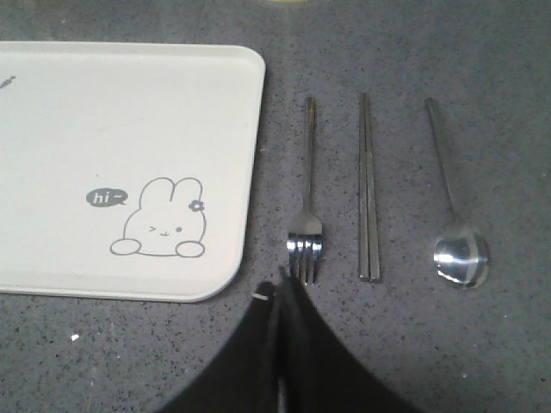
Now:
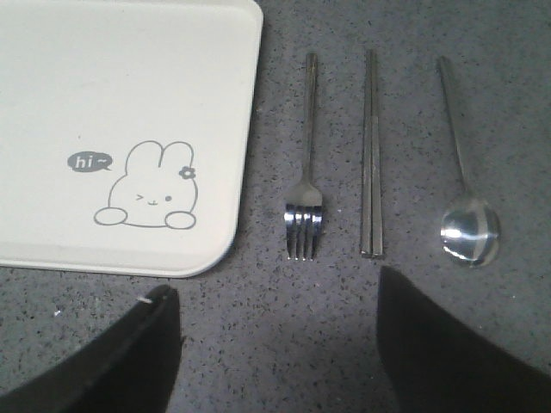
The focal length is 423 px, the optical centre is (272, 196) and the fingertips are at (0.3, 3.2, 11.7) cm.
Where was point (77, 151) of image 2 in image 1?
[95, 188]
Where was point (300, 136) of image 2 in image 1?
[300, 171]
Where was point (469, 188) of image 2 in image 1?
[459, 215]
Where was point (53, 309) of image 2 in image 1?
[71, 334]
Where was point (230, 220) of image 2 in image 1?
[236, 248]
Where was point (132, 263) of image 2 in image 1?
[145, 290]
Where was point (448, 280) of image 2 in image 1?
[443, 302]
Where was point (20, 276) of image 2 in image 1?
[40, 303]
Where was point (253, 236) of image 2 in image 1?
[258, 262]
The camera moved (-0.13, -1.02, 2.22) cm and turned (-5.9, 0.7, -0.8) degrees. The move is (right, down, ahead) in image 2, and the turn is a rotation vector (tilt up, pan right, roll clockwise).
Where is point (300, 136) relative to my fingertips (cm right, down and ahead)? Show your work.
Match in image 1: (300, 171)
Lens distortion: small
With the camera's turn undone = (300, 171) rotated by (5.9, -0.7, 0.8) degrees = (296, 127)
Shift in y = 127 - 136 = -9 px, too small to triangulate
Estimated depth ≈ 31.6 cm
Right of the camera = (x - centre x) · depth / focal length = (300 - 272) · 31.6 / 423 = 2.1 cm
Down from the camera = (y - centre y) · depth / focal length = (136 - 196) · 31.6 / 423 = -4.5 cm
From the fingertips = (right, down, depth) - fingertips = (2.1, -4.5, 31.6) - (0.3, 3.2, 11.7) = (1.8, -7.7, 19.9) cm
Would closing now pinch that exact spot? no
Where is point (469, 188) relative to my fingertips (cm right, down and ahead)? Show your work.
Match in image 1: (459, 215)
Lens distortion: small
With the camera's turn undone = (459, 215) rotated by (5.9, -0.7, 0.8) degrees = (453, 174)
Shift in x = 453 - 469 = -16 px
Pixels from centre = 453 - 272 = 181 px
Depth = (focal length · move right - pixels from centre · move ahead) / shift = (423 · (-0.13) - 181 · 2.22) / (-16) = (-54.99 - 401.82) / (-16) = -456.81 / (-16) = 28.6 cm
Right of the camera = (x - centre x) · depth / focal length = (469 - 272) · 28.6 / 423 = 13.3 cm
Down from the camera = (y - centre y) · depth / focal length = (188 - 196) · 28.6 / 423 = -0.5 cm
From the fingertips = (right, down, depth) - fingertips = (13.3, -0.5, 28.6) - (0.3, 3.2, 11.7) = (13.0, -3.7, 16.9) cm
Would closing now pinch that exact spot? no
